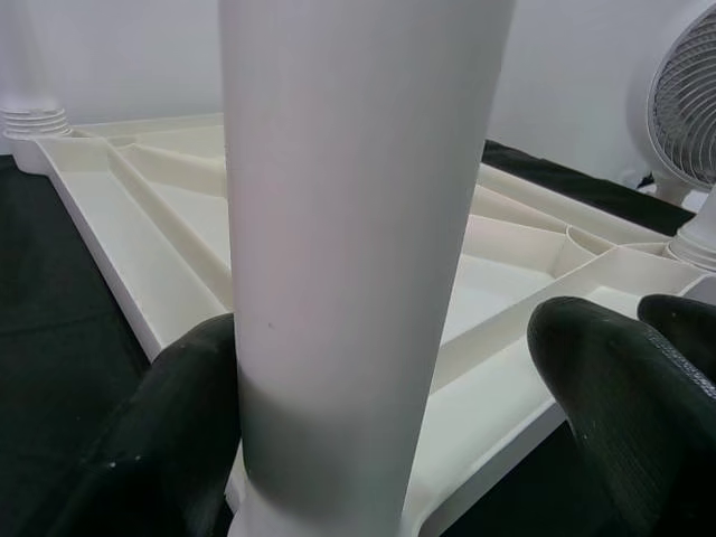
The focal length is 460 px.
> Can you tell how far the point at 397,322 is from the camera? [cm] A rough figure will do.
about 7 centimetres
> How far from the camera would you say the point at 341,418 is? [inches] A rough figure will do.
about 3 inches
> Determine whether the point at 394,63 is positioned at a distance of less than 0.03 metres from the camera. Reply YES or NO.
NO
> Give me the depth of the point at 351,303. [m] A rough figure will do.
about 0.06 metres
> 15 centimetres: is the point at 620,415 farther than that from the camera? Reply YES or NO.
NO
